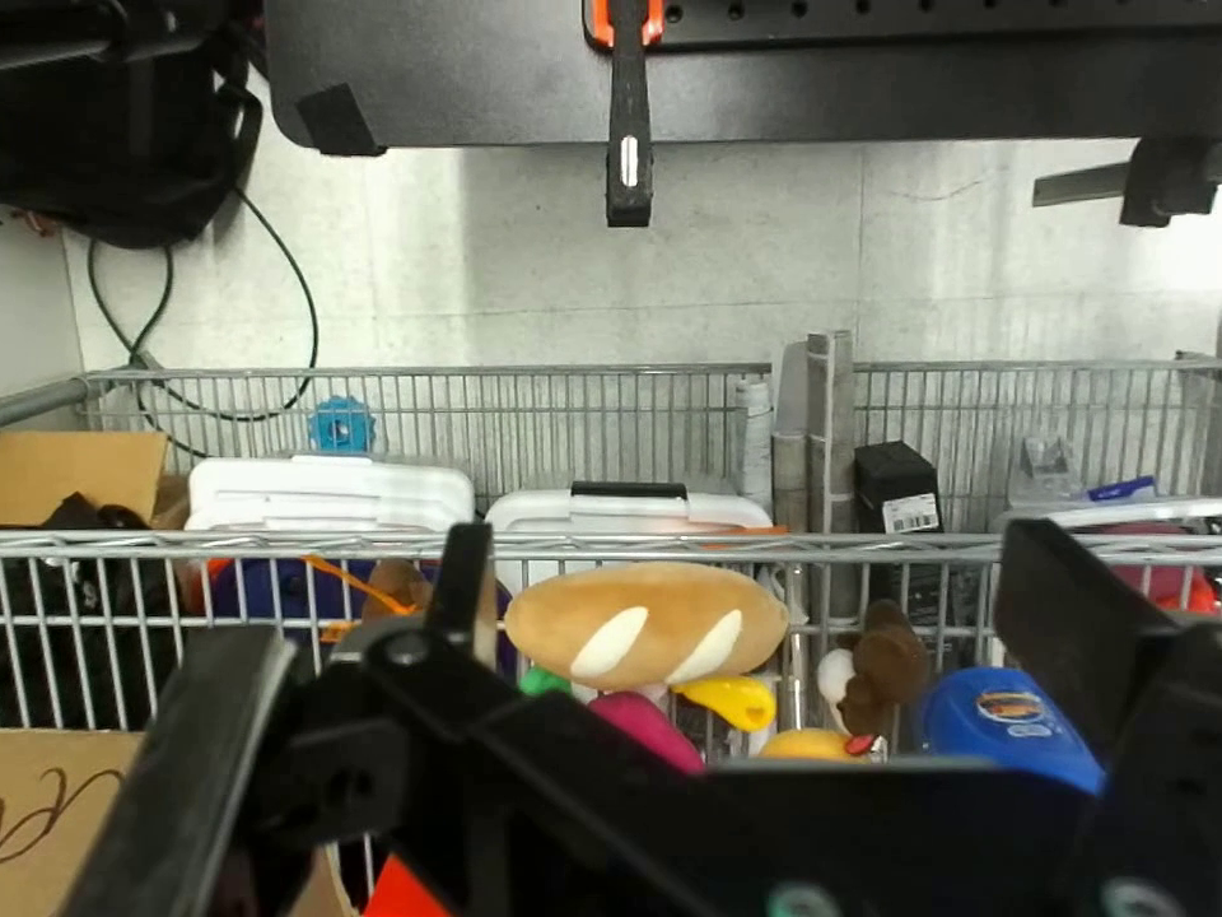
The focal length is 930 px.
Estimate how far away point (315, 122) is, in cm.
42.0
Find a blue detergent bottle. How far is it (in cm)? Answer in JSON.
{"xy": [1012, 726], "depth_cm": 44.2}
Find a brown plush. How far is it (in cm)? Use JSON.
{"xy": [885, 662], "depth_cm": 45.7}
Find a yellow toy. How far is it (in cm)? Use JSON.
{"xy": [732, 701], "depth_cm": 49.5}
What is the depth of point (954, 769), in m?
0.10
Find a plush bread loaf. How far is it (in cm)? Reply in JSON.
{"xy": [649, 624], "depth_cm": 44.8}
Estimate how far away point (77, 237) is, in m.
1.18
